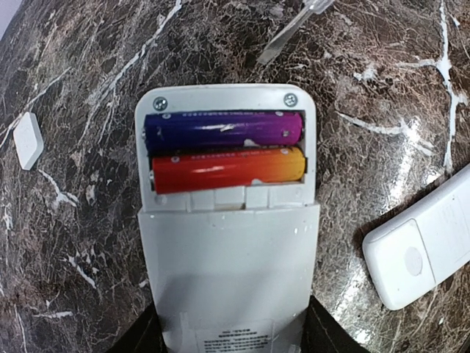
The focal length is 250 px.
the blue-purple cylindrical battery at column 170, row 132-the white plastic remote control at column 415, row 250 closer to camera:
blue-purple cylindrical battery
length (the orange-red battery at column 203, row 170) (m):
0.043
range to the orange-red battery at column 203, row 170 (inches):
2.6
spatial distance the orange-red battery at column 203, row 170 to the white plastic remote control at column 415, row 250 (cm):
12.9
